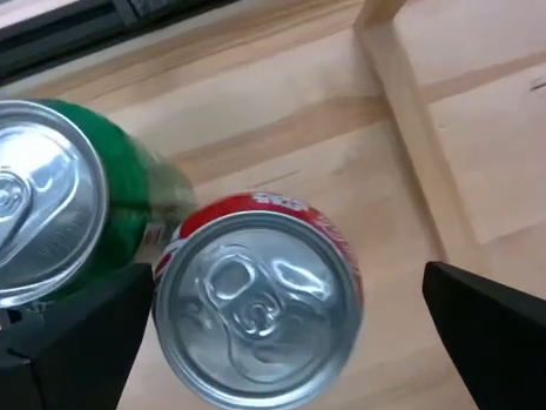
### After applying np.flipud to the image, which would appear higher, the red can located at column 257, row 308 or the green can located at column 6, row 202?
the red can

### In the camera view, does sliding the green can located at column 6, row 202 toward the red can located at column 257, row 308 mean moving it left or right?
right

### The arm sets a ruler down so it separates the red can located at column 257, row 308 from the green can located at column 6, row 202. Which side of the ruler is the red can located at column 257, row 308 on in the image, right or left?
right

